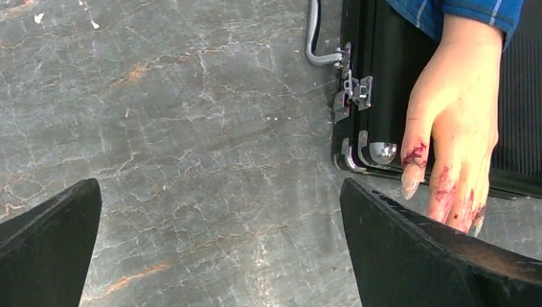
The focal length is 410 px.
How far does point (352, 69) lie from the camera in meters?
0.378

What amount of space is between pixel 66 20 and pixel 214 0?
0.138 m

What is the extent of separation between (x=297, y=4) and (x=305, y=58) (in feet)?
0.188

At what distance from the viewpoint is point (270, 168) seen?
384mm

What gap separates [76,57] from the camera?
1.113 ft

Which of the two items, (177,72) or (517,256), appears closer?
(517,256)

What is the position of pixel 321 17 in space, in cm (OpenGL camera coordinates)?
(5.0, 13.8, -42.3)

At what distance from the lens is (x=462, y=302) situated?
0.081 meters

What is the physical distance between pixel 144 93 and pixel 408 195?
0.751 feet

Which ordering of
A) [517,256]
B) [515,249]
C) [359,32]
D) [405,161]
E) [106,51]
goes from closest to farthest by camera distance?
[517,256], [405,161], [106,51], [359,32], [515,249]

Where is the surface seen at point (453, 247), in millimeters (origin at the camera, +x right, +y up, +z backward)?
(38, -20, -92)

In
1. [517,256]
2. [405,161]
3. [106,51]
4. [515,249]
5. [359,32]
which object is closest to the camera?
[517,256]

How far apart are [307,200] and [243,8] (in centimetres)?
19.4

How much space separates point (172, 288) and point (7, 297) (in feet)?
0.902

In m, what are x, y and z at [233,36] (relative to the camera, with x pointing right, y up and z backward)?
(-0.037, 0.111, -0.390)

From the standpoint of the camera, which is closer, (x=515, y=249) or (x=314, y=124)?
(x=314, y=124)

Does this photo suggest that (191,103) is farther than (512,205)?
No

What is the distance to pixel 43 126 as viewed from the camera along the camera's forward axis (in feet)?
1.061

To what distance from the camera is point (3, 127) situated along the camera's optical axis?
1.027ft

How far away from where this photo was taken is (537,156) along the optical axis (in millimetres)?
398

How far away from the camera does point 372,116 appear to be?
0.346 meters

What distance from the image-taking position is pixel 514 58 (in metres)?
0.407
